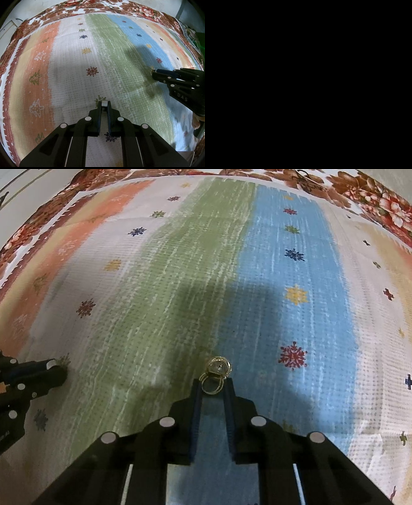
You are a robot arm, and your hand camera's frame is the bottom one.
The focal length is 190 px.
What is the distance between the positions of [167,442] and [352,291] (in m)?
0.21

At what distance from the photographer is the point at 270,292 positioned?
0.521ft

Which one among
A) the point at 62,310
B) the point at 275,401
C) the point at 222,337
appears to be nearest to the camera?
the point at 275,401

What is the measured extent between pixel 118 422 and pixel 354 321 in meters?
0.22

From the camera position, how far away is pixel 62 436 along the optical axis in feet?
0.35

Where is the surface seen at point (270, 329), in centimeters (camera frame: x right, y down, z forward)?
(5.0, -0.6, 14.3)

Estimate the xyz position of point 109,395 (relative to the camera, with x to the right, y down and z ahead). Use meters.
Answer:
(-0.072, 0.043, 0.125)

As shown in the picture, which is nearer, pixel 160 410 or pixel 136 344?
pixel 160 410

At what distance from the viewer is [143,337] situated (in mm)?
145

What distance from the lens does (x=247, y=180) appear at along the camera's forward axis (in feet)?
0.97

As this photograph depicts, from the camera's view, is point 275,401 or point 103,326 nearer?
point 275,401

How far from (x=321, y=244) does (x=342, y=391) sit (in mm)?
184

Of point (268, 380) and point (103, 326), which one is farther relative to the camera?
point (103, 326)

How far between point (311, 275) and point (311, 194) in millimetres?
301

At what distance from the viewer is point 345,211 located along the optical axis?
261 millimetres

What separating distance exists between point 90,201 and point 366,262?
0.58m

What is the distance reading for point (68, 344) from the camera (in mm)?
146

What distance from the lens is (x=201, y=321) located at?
0.15 metres

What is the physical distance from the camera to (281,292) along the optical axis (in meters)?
0.16

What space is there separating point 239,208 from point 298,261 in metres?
0.13

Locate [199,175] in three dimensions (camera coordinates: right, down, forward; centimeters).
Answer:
(-1.9, -35.8, 31.4)

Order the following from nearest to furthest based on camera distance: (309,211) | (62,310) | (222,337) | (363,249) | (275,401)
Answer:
(275,401)
(222,337)
(62,310)
(363,249)
(309,211)

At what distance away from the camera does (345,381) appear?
4.61 inches
